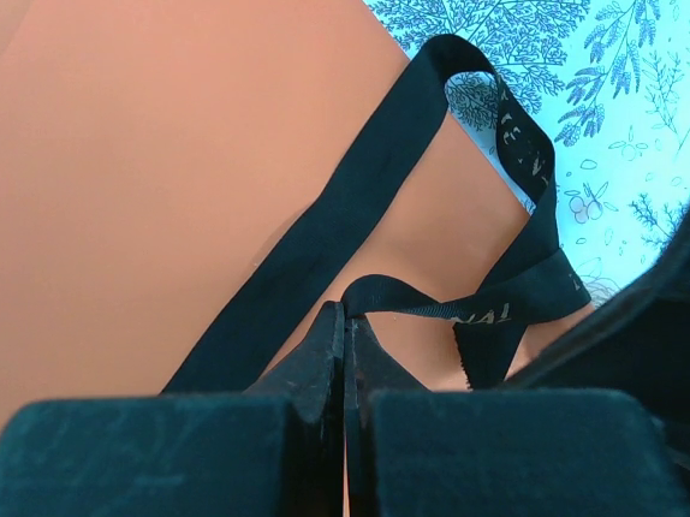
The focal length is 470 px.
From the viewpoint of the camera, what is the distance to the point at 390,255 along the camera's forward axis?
0.179 m

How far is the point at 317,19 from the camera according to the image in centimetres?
18.8

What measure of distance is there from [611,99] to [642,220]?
0.209ft

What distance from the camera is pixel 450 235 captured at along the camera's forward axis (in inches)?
7.25

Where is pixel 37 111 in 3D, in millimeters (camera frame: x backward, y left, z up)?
(-162, 108, 52)

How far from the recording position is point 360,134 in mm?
182

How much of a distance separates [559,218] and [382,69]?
11.1cm

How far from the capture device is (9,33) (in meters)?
0.162

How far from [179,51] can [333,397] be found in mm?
150

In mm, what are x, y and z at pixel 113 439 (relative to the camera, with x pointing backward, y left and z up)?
(-41, 20, -16)

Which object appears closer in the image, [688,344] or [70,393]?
[688,344]

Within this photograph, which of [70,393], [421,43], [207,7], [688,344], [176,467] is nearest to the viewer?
[176,467]

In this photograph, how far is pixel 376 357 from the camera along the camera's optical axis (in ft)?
0.333

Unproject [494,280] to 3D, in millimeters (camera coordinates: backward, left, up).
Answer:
(-184, -58, -9)

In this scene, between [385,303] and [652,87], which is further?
[652,87]

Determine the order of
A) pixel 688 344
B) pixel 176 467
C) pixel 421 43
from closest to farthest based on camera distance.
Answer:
pixel 176 467 → pixel 688 344 → pixel 421 43

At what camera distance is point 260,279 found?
169 mm

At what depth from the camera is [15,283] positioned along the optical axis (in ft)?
0.510

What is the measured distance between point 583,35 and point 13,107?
0.258 meters

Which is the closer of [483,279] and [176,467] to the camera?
[176,467]

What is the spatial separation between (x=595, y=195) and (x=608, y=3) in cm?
10.4

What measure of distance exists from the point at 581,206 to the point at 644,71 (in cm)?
8.4

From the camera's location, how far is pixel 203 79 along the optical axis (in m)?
0.175
